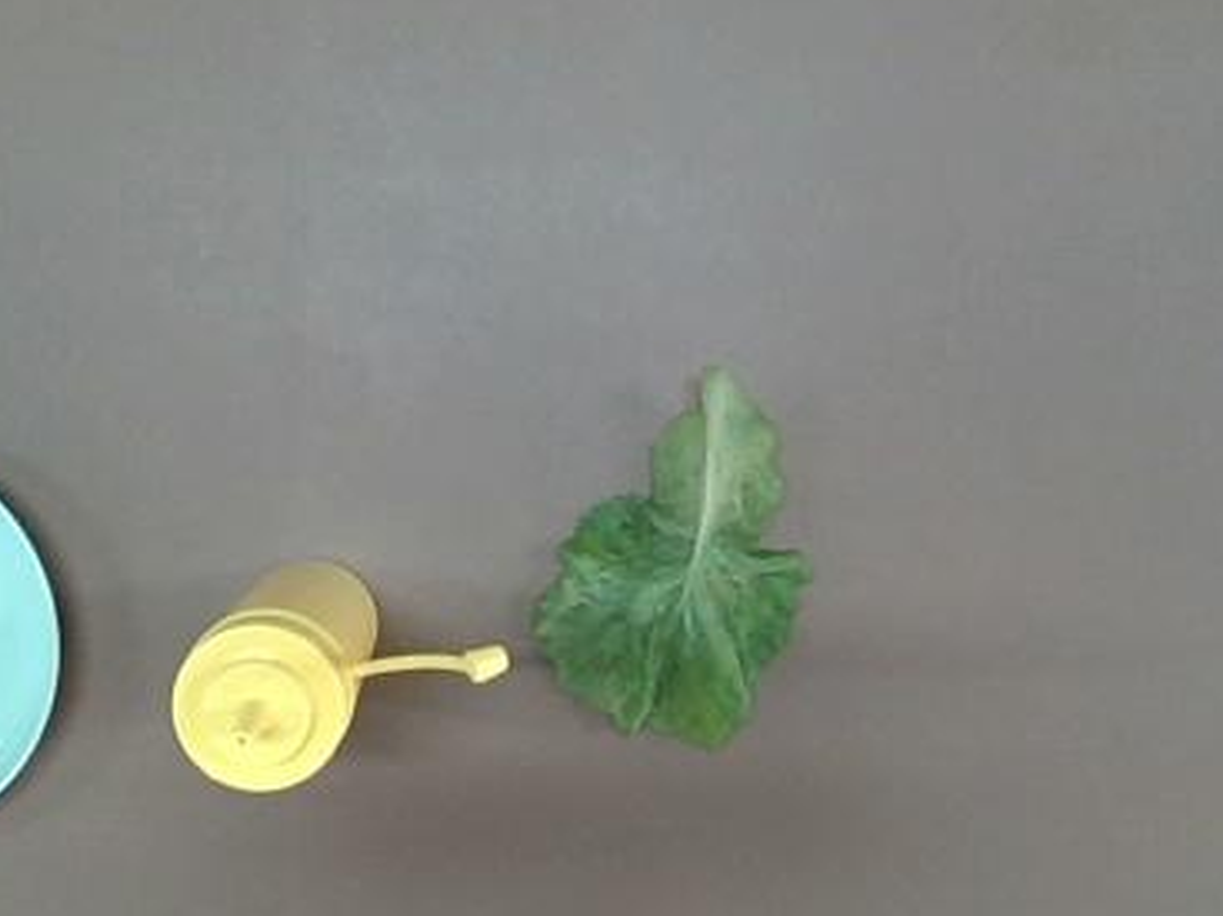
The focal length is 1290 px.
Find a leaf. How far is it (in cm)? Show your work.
Position in the image: (674, 591)
Endpoints: (599, 711), (779, 451)
Size in the image = √((779 - 599)² + (711 - 451)²) = 316 px
Physical size ≈ 14.8 cm
Distance from the camera = focal length · physical size / size in the image = 1290 · 14.8 / 316 = 60.4 cm
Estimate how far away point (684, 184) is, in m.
0.587
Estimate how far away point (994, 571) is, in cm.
60.8
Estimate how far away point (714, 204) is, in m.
0.588
